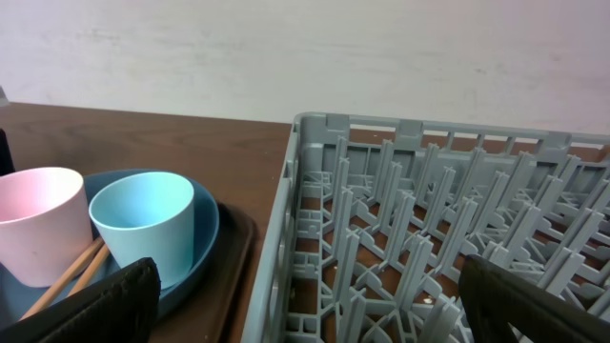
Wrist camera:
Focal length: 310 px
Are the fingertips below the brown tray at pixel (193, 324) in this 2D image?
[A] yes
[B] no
B
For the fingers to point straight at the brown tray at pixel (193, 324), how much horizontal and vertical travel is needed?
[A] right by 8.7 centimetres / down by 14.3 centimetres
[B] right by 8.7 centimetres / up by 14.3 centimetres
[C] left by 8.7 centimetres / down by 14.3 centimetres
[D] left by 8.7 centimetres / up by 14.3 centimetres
C
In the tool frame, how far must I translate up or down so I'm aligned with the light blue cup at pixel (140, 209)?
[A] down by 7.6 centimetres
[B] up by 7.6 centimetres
A
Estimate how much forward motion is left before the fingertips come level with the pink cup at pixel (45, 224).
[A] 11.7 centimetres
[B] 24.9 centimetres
A
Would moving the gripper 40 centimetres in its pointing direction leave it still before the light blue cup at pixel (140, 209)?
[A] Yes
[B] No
B
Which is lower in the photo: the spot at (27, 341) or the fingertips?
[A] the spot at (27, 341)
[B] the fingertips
A
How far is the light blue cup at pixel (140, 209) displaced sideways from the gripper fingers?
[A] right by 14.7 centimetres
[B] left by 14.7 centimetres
B
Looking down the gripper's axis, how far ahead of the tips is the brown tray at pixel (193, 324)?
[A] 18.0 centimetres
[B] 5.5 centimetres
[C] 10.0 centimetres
C
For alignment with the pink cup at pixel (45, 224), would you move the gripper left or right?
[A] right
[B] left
B
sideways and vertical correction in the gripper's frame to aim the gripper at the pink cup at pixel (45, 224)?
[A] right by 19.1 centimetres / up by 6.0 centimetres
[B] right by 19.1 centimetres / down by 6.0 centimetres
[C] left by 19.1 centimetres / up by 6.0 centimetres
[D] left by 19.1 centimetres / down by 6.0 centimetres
D
